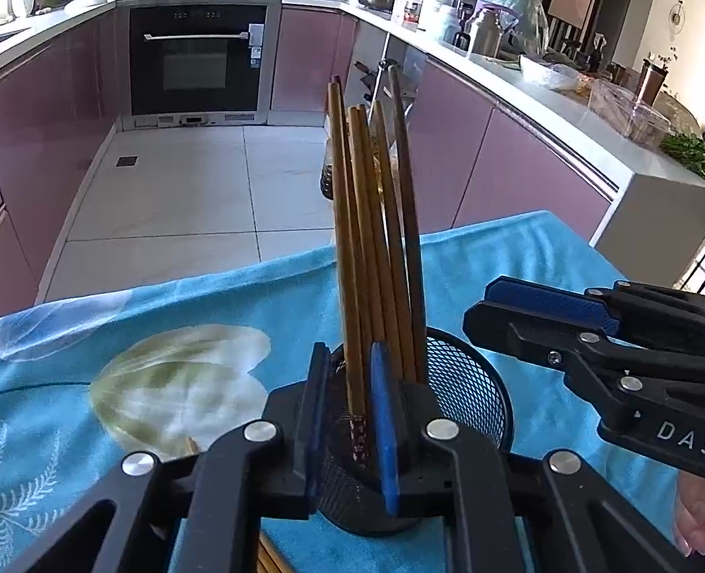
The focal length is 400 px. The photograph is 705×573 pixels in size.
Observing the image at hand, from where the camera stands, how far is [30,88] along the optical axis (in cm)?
80.0

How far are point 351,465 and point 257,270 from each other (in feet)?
0.700

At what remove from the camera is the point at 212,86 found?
1972 mm

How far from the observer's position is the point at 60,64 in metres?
0.998

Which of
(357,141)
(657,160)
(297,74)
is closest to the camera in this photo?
(357,141)

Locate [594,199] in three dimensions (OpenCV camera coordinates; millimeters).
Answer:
(444, -150, 622)

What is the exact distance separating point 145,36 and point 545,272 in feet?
7.212

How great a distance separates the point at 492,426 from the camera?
0.173 m

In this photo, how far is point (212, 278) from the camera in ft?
1.011

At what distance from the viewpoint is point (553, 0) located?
8.269 feet

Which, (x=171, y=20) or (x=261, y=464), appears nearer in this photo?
(x=261, y=464)

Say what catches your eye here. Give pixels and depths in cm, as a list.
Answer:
- built-in oven (199, 60): 182.8 cm

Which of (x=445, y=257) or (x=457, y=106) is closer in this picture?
(x=445, y=257)

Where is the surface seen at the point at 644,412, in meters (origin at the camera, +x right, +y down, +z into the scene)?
(0.082, 0.038, 0.087)

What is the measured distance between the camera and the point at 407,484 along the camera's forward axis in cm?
6.7

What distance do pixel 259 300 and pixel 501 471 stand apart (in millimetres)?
269

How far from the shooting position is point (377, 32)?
1.526 m

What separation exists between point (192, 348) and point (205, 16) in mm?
2110
